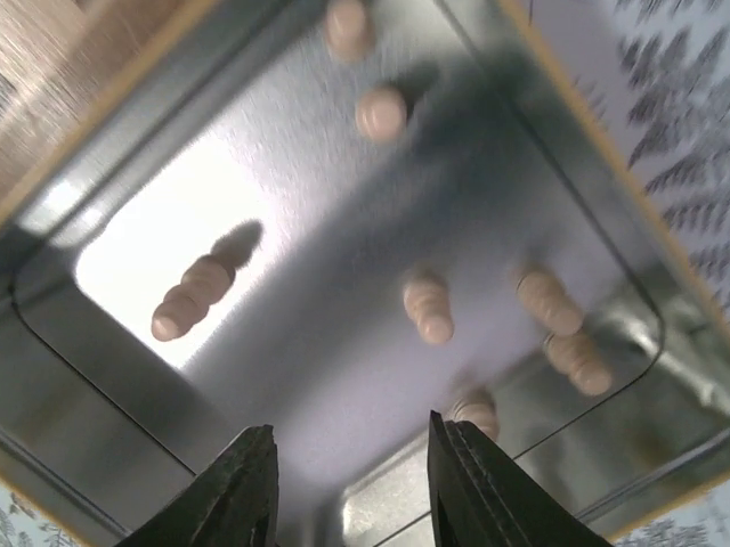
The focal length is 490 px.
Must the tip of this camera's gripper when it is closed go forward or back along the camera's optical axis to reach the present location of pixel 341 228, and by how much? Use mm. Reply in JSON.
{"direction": "forward", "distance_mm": 74}

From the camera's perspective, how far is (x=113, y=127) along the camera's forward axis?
0.15 meters

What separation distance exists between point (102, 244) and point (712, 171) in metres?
0.21

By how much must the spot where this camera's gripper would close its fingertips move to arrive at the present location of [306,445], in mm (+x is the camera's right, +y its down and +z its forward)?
(-23, 35, 103)

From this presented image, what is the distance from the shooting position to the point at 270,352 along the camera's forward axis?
184 millimetres

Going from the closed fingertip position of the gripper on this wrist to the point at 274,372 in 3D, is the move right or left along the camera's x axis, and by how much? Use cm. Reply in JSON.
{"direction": "left", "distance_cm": 3.4}

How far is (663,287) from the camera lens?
0.18 metres

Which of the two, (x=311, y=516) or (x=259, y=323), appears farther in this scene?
(x=311, y=516)

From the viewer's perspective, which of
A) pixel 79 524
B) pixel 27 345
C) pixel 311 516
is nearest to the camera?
pixel 79 524

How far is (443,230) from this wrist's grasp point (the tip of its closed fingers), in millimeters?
94

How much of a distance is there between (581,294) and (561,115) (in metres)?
0.06

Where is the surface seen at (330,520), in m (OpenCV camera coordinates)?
(-0.015, 0.107, 0.210)

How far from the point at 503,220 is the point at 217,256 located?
100mm

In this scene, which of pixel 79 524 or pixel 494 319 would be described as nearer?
pixel 79 524

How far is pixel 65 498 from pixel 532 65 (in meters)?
0.20

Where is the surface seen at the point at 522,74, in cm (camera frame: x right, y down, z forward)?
(5.0, -6.3, 15.5)

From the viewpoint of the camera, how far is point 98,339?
0.18 metres

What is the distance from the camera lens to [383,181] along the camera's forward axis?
0.539ft

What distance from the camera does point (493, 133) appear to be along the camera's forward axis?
0.16 metres

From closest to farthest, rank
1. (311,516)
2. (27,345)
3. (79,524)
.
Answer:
(79,524) → (27,345) → (311,516)

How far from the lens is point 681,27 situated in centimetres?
15.4

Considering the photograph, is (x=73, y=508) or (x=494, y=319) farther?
(x=494, y=319)

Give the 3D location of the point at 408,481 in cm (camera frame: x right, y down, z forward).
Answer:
(1.8, 8.7, 20.4)

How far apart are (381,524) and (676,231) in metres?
0.17

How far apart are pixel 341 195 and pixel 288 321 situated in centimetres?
5.1

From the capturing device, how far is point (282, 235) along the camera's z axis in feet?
0.56

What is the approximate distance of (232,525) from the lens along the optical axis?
6.6 cm
